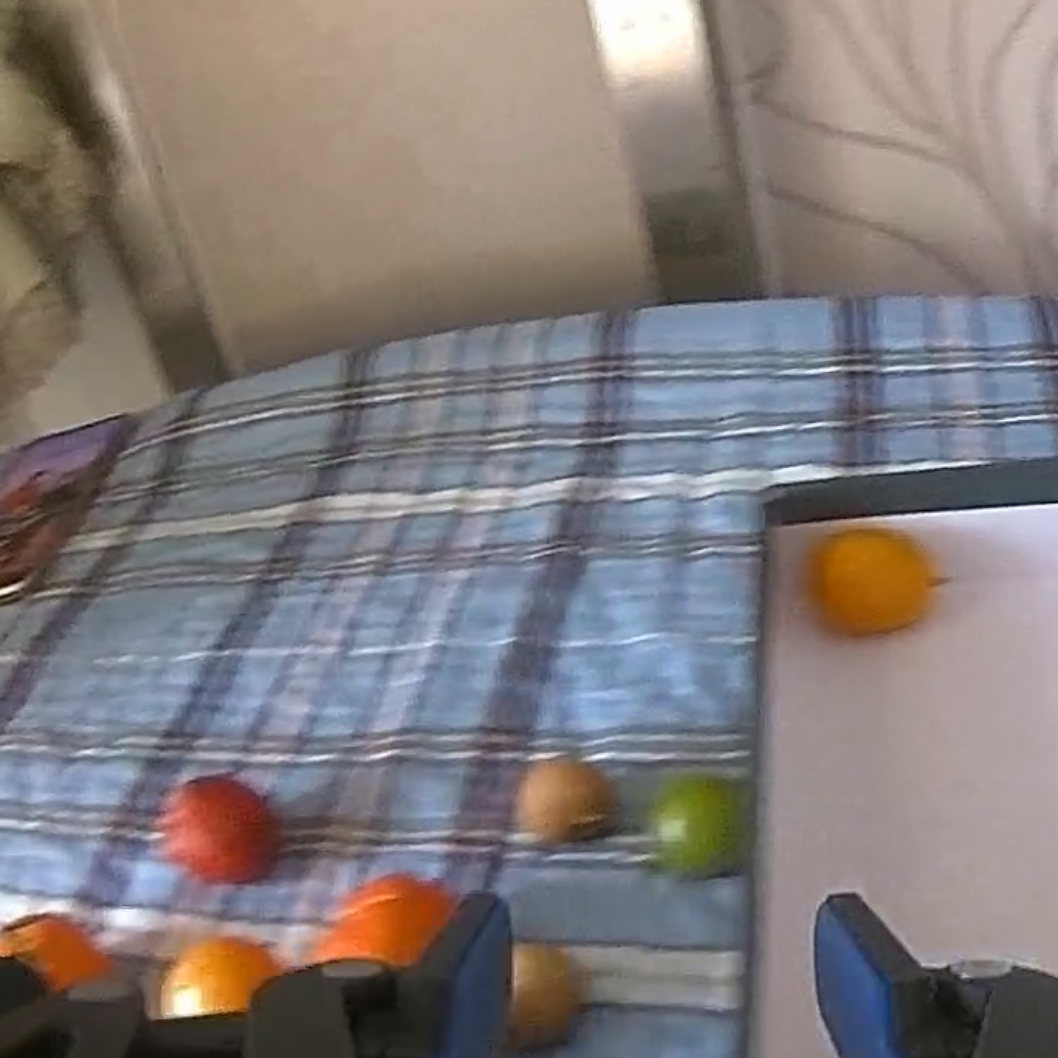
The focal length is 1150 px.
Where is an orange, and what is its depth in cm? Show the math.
Position in the image: (871, 578)
Edges: (806, 580), (936, 580)
Apparent size = 936 − 806 = 130 px
Physical size ≈ 3.9 cm
Distance from the camera = focal length × physical size ÷ apparent size = 1150 × 3.9 ÷ 130 = 34.5 cm
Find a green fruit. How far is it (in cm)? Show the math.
Position in the image: (699, 815)
Edges: (699, 773), (699, 875)
Apparent size = 875 − 773 = 102 px
Physical size ≈ 2.6 cm
Distance from the camera = focal length × physical size ÷ apparent size = 1150 × 2.6 ÷ 102 = 29.3 cm
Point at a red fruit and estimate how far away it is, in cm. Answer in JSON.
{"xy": [217, 823], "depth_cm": 30.7}
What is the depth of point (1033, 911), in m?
0.260
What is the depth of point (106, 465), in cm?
56.6
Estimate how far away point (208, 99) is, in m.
0.573
